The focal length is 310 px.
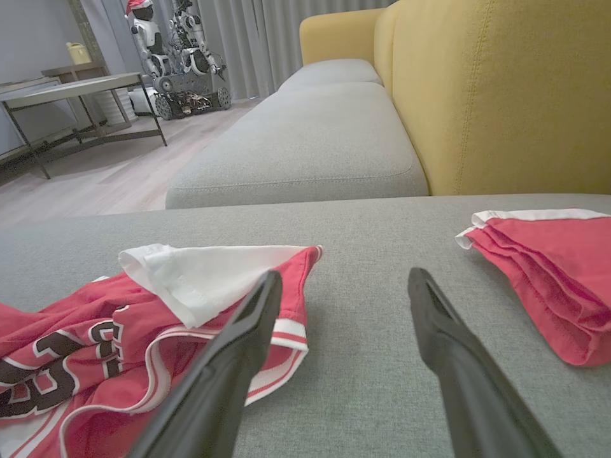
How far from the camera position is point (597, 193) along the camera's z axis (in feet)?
1.62

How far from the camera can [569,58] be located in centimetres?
40.4

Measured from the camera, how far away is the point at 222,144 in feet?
2.71

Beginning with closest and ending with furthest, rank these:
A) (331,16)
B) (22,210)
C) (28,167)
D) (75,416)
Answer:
1. (75,416)
2. (22,210)
3. (28,167)
4. (331,16)

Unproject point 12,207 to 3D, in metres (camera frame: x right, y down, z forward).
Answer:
(-1.496, -0.106, 1.722)

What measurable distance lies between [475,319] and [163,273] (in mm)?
222

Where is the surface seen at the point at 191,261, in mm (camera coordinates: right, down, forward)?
(-75, 22, 214)

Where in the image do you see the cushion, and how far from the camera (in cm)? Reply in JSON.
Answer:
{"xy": [331, 136], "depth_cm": 74.4}

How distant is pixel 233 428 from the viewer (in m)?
0.07

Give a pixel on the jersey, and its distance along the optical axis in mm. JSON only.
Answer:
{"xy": [59, 356], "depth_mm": 214}

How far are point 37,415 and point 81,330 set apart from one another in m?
0.07

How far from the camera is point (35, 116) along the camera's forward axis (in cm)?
230.5

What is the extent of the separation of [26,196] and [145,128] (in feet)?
4.57

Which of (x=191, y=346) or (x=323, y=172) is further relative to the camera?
(x=323, y=172)

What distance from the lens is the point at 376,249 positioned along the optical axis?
31.2cm

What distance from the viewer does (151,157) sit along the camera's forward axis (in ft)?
7.08

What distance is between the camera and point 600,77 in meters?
0.41

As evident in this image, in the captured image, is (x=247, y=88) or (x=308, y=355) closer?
(x=308, y=355)

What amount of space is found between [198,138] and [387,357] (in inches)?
98.05
